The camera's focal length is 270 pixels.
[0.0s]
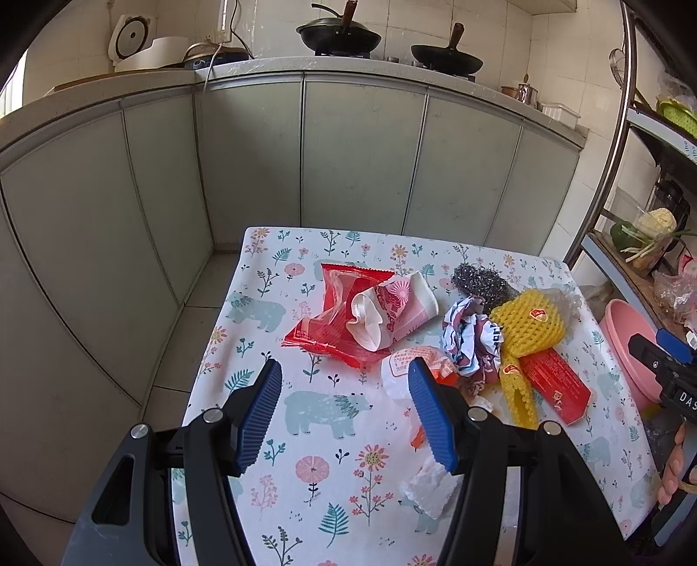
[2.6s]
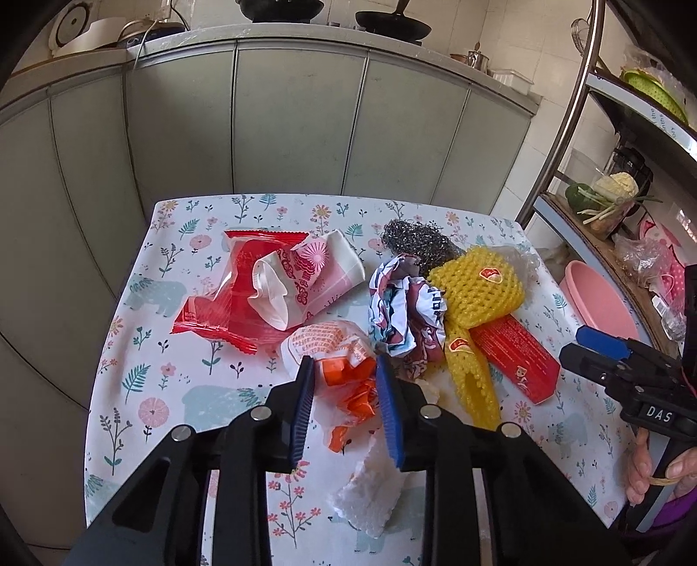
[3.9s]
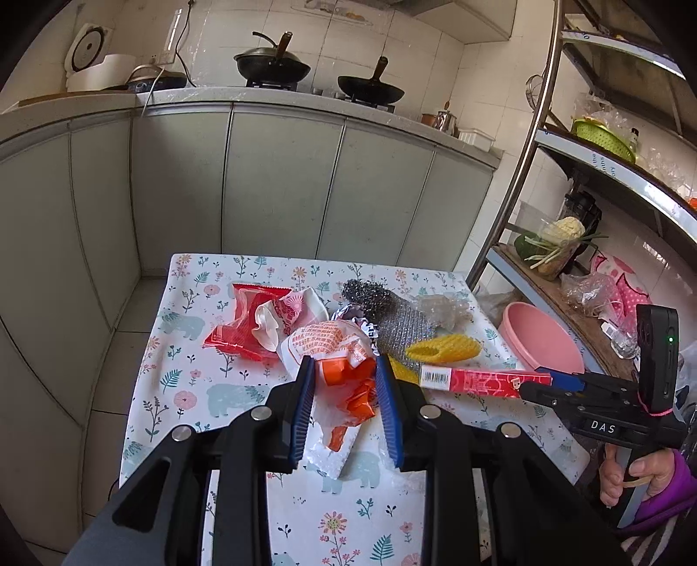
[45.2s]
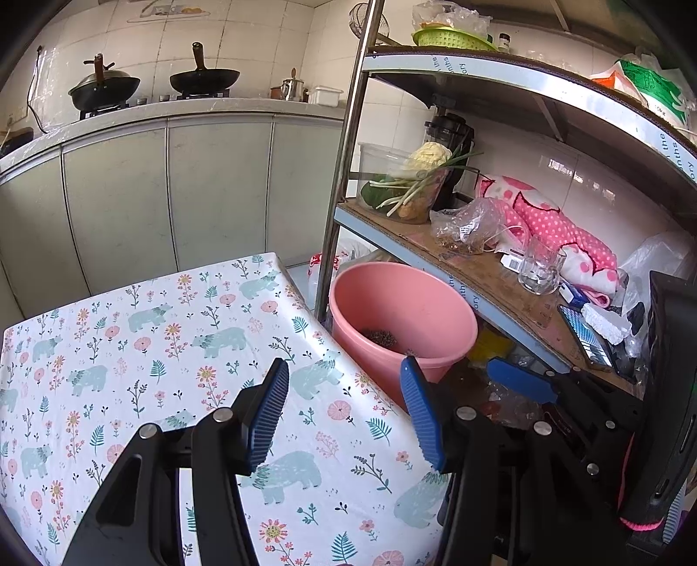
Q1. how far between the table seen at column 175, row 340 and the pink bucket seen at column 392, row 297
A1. I get 371 mm.

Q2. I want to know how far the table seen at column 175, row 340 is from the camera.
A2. Roughly 265 mm from the viewpoint.

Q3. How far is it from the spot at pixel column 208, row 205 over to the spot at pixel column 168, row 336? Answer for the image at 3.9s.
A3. That's roughly 771 mm.

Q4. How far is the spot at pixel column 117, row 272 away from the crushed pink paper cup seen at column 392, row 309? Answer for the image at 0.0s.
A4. Roughly 606 mm in a straight line.

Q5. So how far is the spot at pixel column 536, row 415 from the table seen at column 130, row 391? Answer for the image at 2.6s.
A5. It comes to 310 mm.

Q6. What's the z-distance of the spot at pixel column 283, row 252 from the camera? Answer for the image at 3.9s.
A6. Around 1072 mm.

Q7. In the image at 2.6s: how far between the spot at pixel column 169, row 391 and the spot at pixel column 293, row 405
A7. Somewhere around 115 mm.

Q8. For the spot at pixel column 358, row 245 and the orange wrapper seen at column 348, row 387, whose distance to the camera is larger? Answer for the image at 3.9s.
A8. The spot at pixel column 358, row 245 is more distant.

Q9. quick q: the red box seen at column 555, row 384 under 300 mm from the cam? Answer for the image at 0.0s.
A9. yes

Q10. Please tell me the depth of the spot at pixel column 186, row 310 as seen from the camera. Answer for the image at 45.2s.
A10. The depth is 306 mm.

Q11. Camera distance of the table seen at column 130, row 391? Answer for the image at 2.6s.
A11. Looks like 128 mm.

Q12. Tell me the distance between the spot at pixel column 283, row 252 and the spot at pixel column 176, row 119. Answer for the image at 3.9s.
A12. Around 682 mm.

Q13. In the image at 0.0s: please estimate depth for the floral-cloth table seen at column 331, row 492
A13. That's 143 mm.

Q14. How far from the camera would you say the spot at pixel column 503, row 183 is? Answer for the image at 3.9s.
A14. Looks like 1045 mm.

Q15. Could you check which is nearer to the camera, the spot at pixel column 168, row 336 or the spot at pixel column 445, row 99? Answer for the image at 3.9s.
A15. It's the spot at pixel column 168, row 336.

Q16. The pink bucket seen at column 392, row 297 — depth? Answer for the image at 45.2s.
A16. Around 496 mm.

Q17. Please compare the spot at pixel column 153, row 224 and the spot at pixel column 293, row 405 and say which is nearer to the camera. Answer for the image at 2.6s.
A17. That would be the spot at pixel column 293, row 405.

